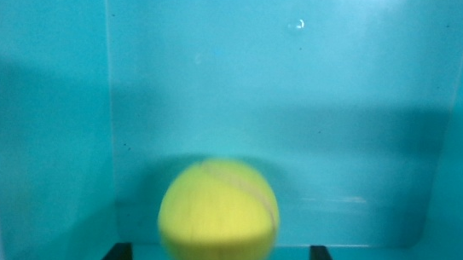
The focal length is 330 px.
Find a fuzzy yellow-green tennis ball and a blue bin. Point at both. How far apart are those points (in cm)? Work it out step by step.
Fuzzy yellow-green tennis ball: pixel (219, 212), depth ≈ 18.8 cm
Blue bin: pixel (340, 60), depth ≈ 20.4 cm
Gap across the image ≈ 11.6 cm
Depth gap = 20.4 − 18.8 = 1.6 cm
Total distance = √(gap across the image² + depth gap²) = √(11.6² + 1.6²) = 11.7 cm
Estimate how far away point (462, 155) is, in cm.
20.5
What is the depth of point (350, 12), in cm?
19.6
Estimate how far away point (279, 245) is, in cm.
23.6
